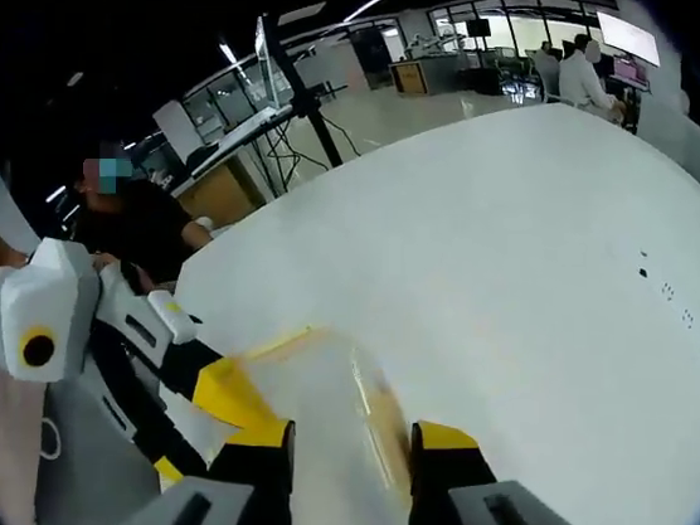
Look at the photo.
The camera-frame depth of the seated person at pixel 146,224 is 68.0 centimetres.
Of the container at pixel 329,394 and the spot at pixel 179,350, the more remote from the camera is the container at pixel 329,394.
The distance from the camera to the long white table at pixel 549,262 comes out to 20.5 centimetres.
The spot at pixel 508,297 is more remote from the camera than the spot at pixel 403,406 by 2.9 centimetres.
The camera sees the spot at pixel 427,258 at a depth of 26.2 centimetres.
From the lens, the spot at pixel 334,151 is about 76.0 centimetres away.
